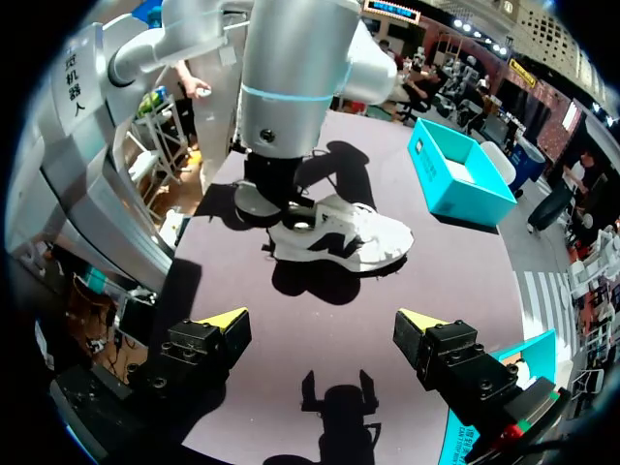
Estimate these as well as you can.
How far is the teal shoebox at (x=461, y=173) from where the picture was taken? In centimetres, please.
67.3 centimetres
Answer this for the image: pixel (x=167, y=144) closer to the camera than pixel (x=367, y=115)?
yep
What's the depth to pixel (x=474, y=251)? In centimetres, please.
47.7 centimetres
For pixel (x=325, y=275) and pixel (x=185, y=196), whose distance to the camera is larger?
pixel (x=185, y=196)
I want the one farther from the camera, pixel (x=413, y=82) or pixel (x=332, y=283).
pixel (x=413, y=82)
